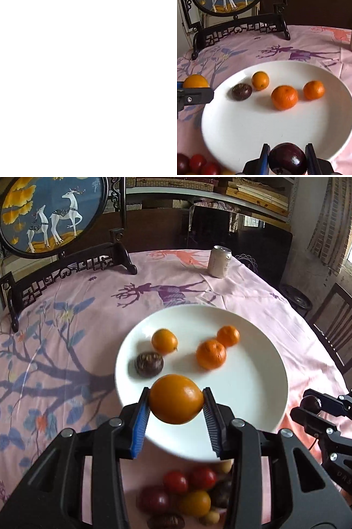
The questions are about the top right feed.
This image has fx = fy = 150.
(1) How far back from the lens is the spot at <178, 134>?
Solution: It's 26.6 cm away.
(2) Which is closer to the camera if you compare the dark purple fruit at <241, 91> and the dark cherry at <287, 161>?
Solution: Should be the dark cherry.
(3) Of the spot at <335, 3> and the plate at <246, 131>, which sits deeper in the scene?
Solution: The spot at <335, 3> is more distant.
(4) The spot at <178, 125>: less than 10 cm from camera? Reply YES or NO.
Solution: NO.
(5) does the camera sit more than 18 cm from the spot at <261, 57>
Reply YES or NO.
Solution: YES.
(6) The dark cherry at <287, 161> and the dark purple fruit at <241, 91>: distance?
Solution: Close to 20.9 cm.
